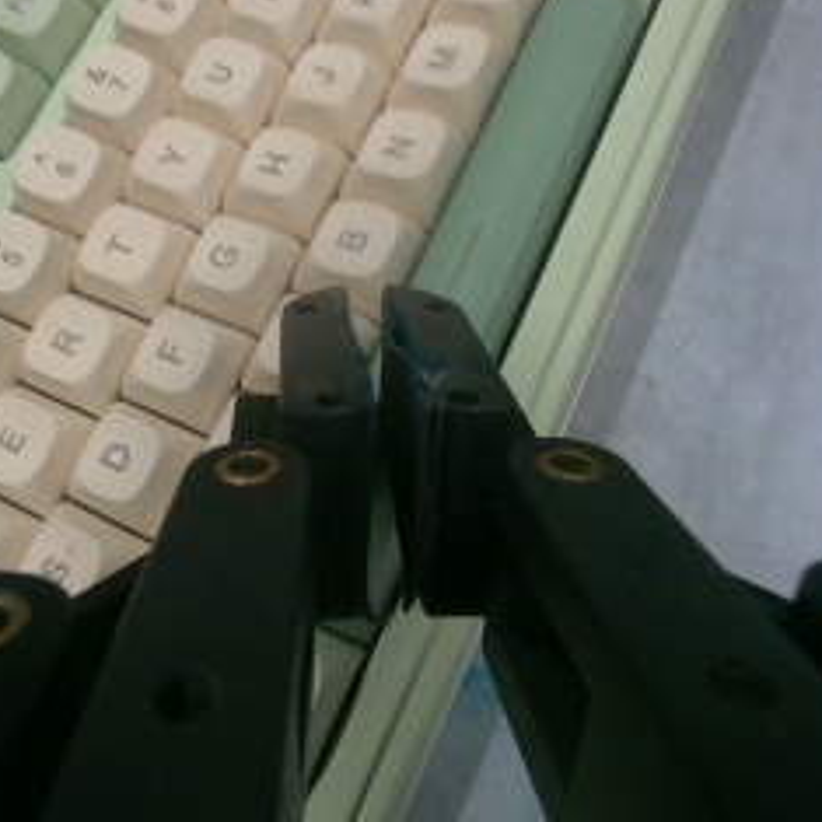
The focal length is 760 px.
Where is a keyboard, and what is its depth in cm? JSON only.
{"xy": [187, 148], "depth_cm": 13.5}
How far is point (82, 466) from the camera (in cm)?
12.0
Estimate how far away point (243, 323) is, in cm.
12.6
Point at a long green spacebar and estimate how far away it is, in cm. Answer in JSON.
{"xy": [540, 138], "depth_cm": 12.3}
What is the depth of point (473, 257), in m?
0.12
